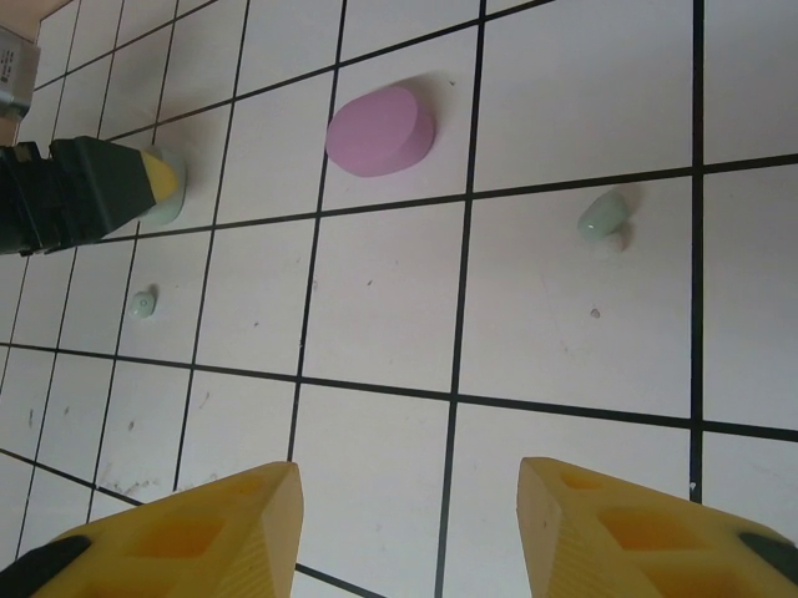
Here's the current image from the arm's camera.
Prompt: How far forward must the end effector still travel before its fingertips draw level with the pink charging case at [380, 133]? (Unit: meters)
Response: That'd be 0.199 meters.

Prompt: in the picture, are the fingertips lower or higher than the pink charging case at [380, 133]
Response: In the picture, the fingertips appear lower than the pink charging case at [380, 133].

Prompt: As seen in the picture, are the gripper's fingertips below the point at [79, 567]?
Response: No.

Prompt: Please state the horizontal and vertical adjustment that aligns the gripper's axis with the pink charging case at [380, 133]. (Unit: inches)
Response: Move 0.5 inches to the left and 1.5 inches up.

